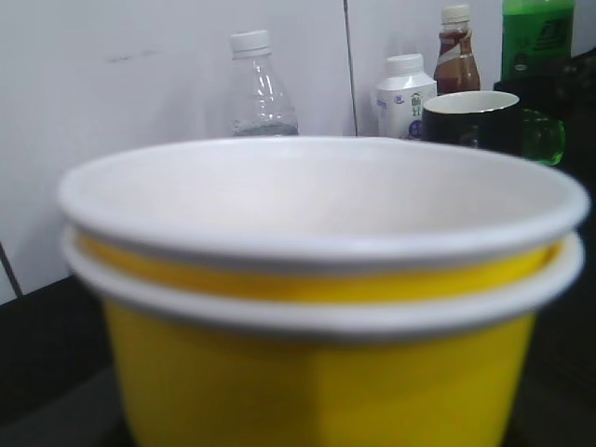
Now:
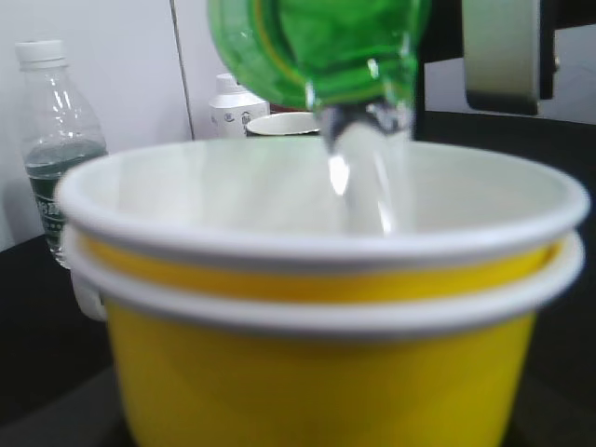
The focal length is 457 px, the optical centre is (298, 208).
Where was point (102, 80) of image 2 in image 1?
[284, 68]
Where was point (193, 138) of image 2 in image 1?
[355, 121]
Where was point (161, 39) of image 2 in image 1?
[334, 26]
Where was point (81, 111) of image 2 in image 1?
[281, 94]
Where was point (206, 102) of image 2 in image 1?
[372, 86]
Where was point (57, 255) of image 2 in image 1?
hidden
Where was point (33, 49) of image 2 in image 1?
[246, 39]
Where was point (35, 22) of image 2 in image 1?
[235, 16]
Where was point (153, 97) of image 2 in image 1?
[323, 82]
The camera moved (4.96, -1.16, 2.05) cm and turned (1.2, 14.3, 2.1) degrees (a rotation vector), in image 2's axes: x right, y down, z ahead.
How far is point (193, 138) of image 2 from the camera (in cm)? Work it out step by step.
In image 1: (355, 121)
Lens distortion: small
Corrected for the turn = (355, 121) rotated by (-1.2, -14.3, -2.1) degrees = (237, 131)
Shift in x = 237 - 193 = 44 px
Pixels from centre = 237 - 298 = -61 px
Depth = (focal length * move right - pixels from centre * move ahead) / shift = (457 * 4.96 - (-61) * 2.05) / 44 = (2266.72 - (-125.05)) / 44 = 2391.77 / 44 = 54.4 cm
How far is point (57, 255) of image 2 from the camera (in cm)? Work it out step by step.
In image 1: hidden, so can't triangulate
Estimated depth: about 36.0 cm
